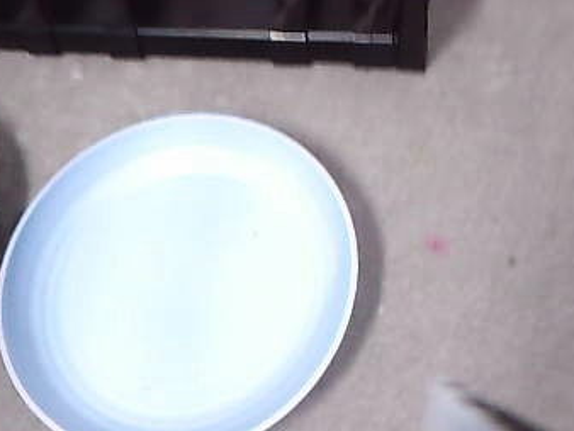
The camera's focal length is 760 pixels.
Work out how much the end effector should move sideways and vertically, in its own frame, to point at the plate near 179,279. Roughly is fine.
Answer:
Go 1 cm left and 10 cm down.
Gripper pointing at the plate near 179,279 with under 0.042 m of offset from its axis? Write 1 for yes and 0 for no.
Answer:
0
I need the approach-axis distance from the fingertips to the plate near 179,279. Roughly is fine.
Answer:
I'd say 28 cm.
